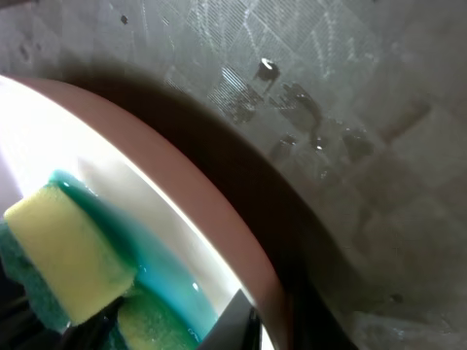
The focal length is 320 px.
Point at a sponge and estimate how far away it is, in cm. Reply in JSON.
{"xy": [60, 258], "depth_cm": 11.8}
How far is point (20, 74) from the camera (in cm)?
11.5
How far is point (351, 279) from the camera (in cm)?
8.3
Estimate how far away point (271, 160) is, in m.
0.077
